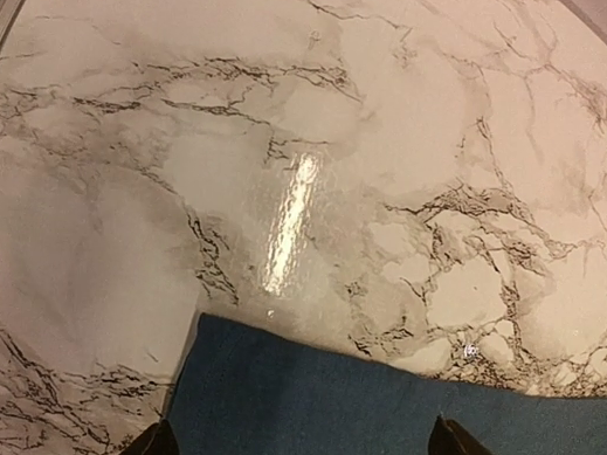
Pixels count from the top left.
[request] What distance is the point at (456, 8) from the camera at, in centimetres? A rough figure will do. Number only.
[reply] 20
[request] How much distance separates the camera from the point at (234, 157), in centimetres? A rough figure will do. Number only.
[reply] 17
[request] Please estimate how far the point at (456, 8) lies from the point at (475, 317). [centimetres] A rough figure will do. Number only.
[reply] 18
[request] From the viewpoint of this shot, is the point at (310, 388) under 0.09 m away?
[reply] nope
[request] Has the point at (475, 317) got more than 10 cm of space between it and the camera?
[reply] yep
